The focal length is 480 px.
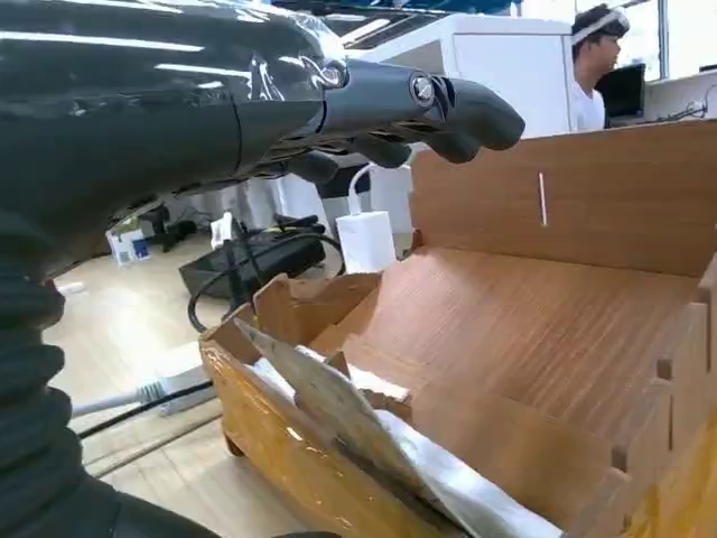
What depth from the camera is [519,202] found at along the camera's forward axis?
23.4 cm

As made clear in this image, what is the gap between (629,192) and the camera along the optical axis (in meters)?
0.187

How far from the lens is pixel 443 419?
18.0 cm

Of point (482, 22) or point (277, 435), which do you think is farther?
point (482, 22)

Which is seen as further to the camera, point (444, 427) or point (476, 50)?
point (476, 50)

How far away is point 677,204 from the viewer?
0.174 meters

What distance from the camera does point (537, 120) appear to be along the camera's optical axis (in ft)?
1.609

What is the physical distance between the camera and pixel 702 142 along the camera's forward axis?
0.160 meters

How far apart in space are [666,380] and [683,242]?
106mm

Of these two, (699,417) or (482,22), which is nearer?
(699,417)

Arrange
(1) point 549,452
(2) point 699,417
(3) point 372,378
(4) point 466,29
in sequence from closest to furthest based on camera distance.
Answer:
(2) point 699,417 → (1) point 549,452 → (3) point 372,378 → (4) point 466,29

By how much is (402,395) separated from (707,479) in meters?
0.110

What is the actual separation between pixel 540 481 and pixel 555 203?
0.127m

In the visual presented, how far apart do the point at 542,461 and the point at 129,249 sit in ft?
3.505

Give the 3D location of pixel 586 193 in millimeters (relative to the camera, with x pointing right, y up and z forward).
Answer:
(100, 33, 202)

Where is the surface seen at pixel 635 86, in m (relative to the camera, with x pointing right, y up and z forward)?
(1.337, 0.879, 2.208)

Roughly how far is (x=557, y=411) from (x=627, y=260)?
80 millimetres

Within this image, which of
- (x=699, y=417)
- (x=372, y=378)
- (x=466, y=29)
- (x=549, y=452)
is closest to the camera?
(x=699, y=417)

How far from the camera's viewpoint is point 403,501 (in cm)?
11.4

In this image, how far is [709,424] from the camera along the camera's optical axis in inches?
4.32

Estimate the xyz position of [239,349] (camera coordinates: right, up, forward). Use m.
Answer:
(-0.061, -0.042, 0.253)

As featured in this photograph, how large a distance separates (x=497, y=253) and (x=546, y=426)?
0.386ft

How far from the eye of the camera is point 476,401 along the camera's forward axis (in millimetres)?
179
